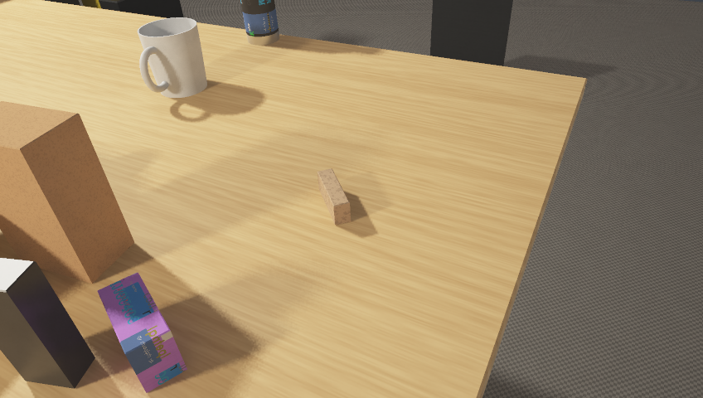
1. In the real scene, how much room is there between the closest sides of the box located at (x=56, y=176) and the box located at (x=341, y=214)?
~19 centimeters
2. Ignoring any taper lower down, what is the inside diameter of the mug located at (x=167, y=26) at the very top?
~8 centimeters
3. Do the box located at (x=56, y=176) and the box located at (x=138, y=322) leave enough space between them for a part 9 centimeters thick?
No
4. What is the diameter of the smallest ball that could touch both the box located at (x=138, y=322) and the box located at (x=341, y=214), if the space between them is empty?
~18 centimeters
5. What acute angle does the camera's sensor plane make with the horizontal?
~52°
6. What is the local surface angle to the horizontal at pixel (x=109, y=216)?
~90°
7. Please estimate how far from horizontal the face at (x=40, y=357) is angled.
~90°
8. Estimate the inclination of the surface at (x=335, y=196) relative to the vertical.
~89°
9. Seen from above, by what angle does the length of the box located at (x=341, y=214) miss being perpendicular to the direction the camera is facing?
~72°
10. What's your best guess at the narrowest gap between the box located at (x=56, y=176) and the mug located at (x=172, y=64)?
~25 centimeters
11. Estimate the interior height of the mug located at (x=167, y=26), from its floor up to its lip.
~8 centimeters
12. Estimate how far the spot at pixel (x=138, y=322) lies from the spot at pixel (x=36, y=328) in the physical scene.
~6 centimeters
